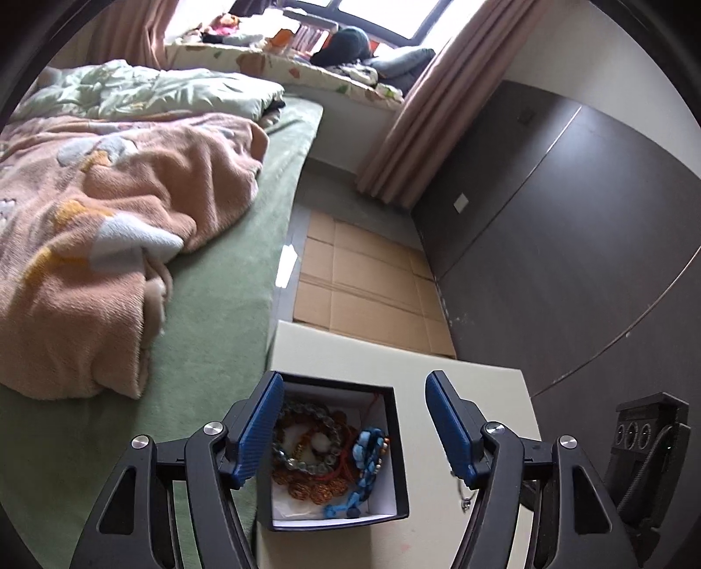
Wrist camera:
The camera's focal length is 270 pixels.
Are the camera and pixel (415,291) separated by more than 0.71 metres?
Yes.
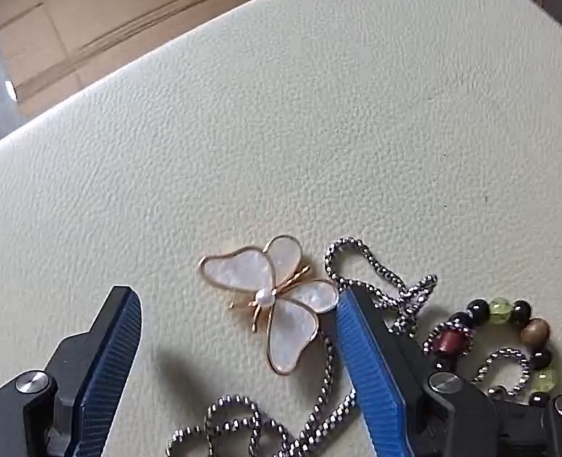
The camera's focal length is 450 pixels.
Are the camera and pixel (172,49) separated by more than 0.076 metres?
Yes.
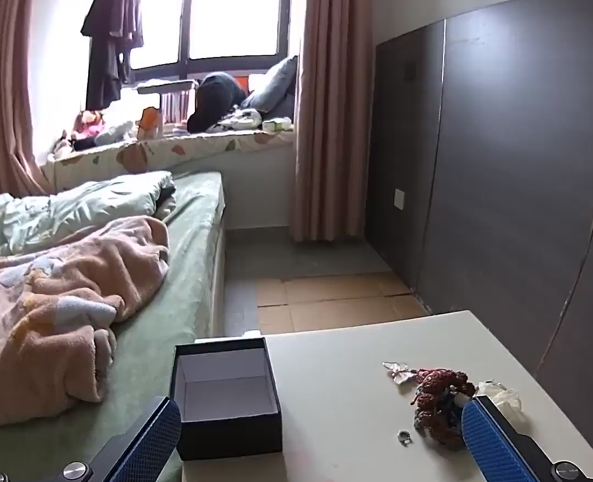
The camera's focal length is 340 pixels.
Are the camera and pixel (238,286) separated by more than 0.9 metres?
Yes.
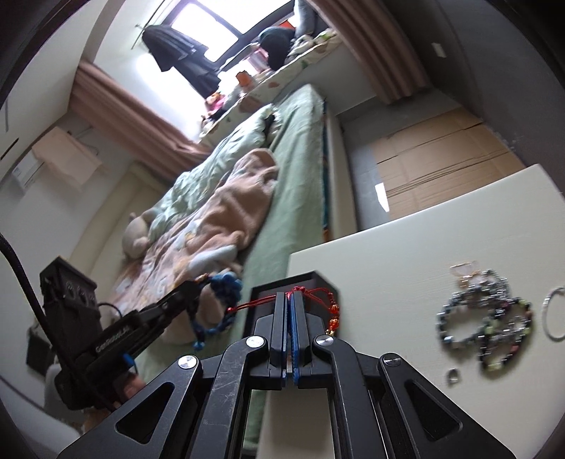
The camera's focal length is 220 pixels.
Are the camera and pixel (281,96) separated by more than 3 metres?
No.
